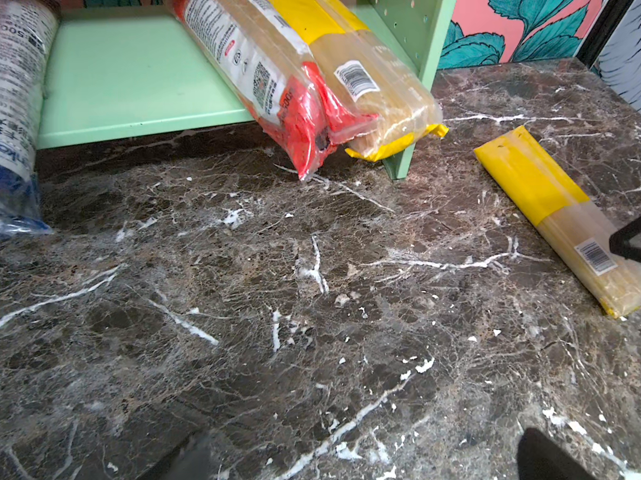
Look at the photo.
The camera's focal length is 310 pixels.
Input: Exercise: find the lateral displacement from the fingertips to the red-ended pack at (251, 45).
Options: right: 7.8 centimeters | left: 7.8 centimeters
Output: left: 7.8 centimeters
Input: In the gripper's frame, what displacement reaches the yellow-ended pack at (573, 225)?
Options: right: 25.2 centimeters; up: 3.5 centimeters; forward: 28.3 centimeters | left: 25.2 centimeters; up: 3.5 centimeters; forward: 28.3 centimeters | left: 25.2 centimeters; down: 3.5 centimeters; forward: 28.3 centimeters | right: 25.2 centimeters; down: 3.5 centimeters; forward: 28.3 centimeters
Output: right: 25.2 centimeters; down: 3.5 centimeters; forward: 28.3 centimeters
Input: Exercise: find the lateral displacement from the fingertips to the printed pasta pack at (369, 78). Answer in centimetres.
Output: right: 0.9 centimeters
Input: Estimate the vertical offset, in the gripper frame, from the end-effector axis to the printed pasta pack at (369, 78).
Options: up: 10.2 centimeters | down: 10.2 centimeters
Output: up: 10.2 centimeters
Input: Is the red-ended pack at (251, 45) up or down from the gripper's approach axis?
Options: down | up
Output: up
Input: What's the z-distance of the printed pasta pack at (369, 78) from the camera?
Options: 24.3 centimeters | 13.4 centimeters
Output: 24.3 centimeters
